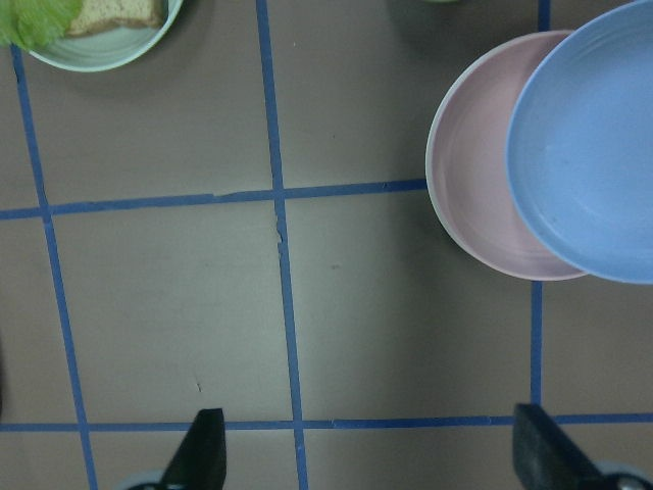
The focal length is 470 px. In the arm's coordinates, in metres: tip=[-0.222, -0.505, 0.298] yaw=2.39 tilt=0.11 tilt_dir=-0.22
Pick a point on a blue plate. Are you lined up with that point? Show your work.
Blue plate: pixel (579, 147)
Where the gripper would land: (371, 255)
Error right in the picture ≈ 0.183 m
Error up in the picture ≈ 0.101 m
Picture right, in the arm's axes = (cos(yaw), sin(yaw)) = (cos(2.39), sin(2.39)) = (-0.731, 0.683)
Picture up, in the arm's axes = (-sin(yaw), cos(yaw)) = (-0.683, -0.731)
Move = error right × picture right + error up × picture up = 0.183 × (-0.731, 0.683) + 0.101 × (-0.683, -0.731) = (-0.203, 0.051) m
New position = tip + move = (-0.222, -0.505) + (-0.203, 0.051) = (-0.425, -0.454) m
Length of the move = √((-0.203)² + 0.051²) = 0.209 m
Lined up (within 0.02 m)? 0.209 ≥ 0.02, so no
